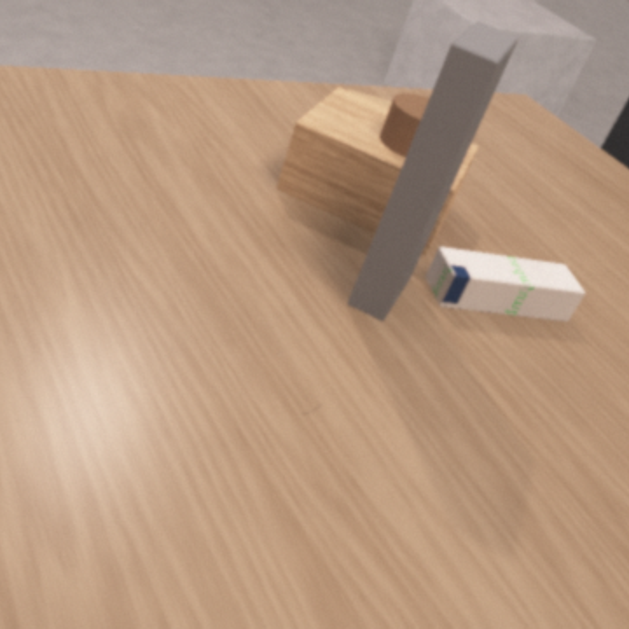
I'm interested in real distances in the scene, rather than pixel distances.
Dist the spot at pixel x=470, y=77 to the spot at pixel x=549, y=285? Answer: 163 mm
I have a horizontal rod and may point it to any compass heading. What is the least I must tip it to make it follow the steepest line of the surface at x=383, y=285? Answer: 90°
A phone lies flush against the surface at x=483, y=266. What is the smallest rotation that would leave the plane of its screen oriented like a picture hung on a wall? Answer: 90°
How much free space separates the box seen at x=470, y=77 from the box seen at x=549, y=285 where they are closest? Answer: 11 mm
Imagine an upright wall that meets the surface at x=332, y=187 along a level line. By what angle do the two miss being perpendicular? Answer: 90°
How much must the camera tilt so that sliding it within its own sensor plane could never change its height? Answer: 54°
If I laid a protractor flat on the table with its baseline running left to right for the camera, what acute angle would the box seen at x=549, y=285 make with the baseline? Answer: 11°
